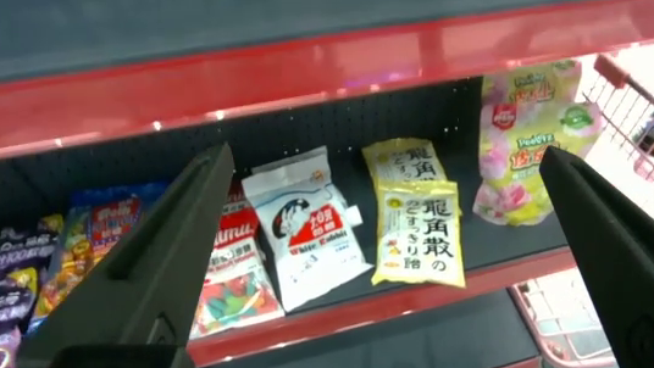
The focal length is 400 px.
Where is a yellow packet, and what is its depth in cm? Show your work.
Pixel: (417, 237)
Opposite edges: (377, 231), (459, 234)
Apparent size = √((459 - 377)² + (234 - 231)²) = 82 px
True size ≈ 12.4 cm
Depth = focal length × true size / apparent size = 400 × 12.4 / 82 = 60.5 cm
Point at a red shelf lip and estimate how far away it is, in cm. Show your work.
Pixel: (38, 115)
Opposite edges: (354, 32), (363, 94)
Apparent size = √((363 - 354)² + (94 - 32)²) = 63 px
True size ≈ 3.9 cm
Depth = focal length × true size / apparent size = 400 × 3.9 / 63 = 24.8 cm
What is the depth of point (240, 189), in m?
0.688
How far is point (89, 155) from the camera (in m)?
0.619
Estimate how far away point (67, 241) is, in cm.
59.0
